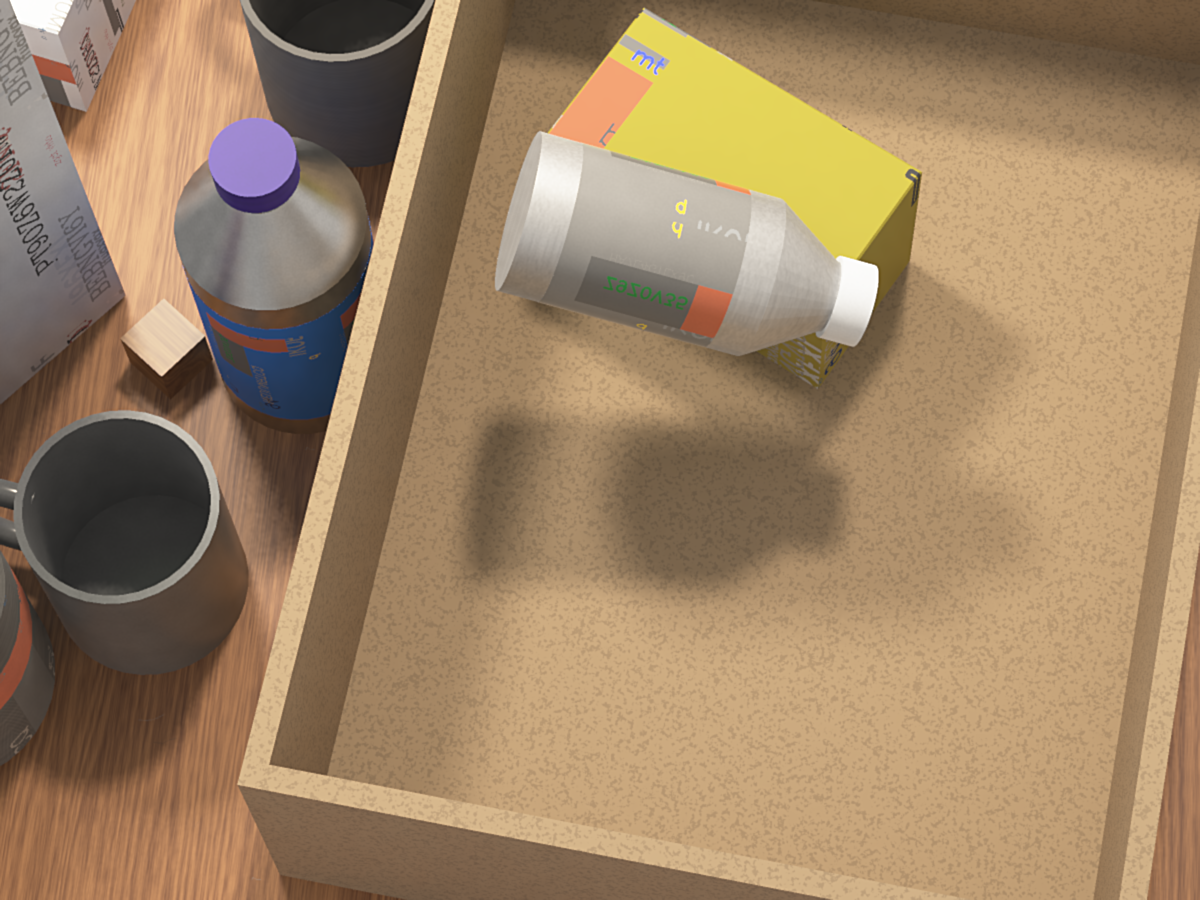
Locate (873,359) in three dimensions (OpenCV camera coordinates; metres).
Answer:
(0.105, -0.035, 1.277)

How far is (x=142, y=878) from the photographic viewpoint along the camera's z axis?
1.213 metres

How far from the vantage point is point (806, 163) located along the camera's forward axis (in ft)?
4.006

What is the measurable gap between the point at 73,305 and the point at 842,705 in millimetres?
330

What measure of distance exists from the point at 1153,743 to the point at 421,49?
1.272 feet

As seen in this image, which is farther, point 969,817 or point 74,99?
point 74,99

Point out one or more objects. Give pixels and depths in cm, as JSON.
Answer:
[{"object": "bottle", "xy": [275, 269], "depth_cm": 115.7}]

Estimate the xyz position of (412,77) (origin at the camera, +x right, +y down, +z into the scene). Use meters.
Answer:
(-0.072, -0.142, 1.268)

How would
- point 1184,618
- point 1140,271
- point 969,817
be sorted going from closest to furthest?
point 1184,618 → point 969,817 → point 1140,271

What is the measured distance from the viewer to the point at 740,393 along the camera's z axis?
127.3cm

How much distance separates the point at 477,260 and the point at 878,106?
0.562ft

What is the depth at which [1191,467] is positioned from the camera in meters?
1.132

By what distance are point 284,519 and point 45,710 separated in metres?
0.115

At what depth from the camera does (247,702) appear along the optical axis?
4.056ft

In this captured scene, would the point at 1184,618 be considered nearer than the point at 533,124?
Yes

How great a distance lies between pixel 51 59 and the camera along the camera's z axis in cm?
129.3

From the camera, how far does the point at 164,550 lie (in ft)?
4.118

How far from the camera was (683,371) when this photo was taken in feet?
4.191
